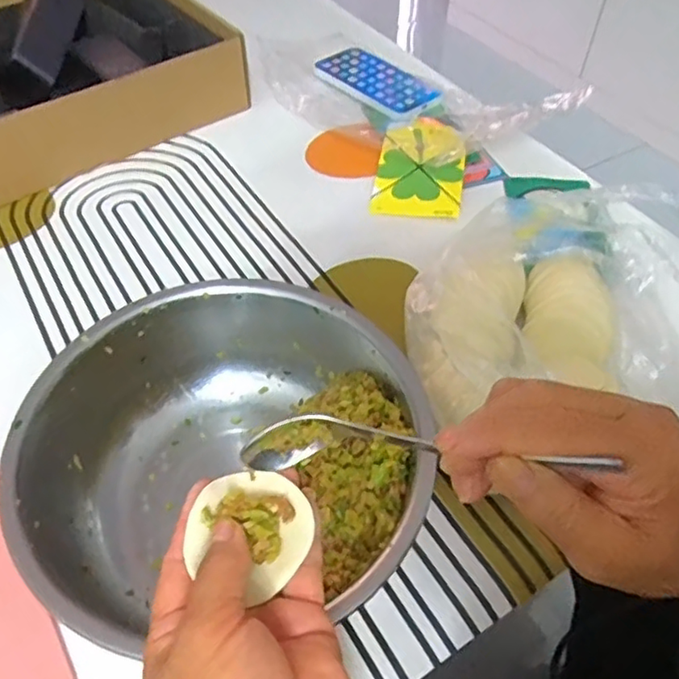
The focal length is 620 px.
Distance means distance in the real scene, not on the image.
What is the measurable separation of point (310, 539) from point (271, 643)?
0.06m

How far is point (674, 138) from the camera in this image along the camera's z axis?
145.2 centimetres

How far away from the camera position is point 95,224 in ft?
1.88

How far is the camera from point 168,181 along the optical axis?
60.5cm

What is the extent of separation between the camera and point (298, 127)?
2.171 feet

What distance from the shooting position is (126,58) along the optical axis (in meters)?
0.66

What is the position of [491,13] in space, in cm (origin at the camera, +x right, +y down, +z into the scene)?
(41.2, -88.5, 169.1)

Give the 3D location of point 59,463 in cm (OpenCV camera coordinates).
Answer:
(-16.4, 7.3, 36.5)

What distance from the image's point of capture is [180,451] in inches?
16.80

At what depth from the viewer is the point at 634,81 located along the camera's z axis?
1.43 meters

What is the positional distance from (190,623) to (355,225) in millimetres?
445

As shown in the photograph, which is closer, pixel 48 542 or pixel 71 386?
pixel 48 542

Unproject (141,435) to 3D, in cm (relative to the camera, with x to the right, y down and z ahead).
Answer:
(-13.5, 6.5, 42.5)

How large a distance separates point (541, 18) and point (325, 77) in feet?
3.63

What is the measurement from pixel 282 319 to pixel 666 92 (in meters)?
1.35

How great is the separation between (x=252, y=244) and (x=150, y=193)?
11.9 centimetres

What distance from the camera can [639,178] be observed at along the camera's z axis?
4.693ft

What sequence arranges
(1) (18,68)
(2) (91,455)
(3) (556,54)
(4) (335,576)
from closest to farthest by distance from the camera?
(4) (335,576), (2) (91,455), (1) (18,68), (3) (556,54)

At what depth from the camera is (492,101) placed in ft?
6.20

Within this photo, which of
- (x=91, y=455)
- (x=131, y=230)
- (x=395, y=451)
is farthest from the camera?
(x=131, y=230)

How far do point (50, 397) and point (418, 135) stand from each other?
1.483 ft

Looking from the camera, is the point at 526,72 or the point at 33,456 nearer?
the point at 33,456

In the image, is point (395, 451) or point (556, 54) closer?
point (395, 451)
